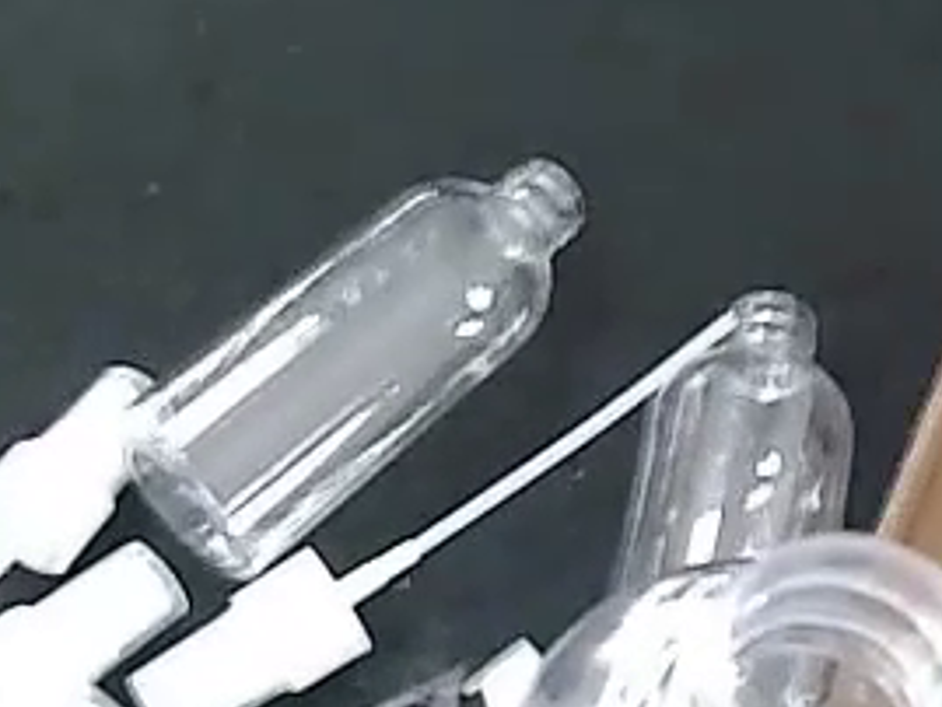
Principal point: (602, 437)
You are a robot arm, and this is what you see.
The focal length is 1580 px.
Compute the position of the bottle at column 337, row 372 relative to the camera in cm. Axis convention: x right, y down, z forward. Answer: (-5.2, -1.4, 31.2)
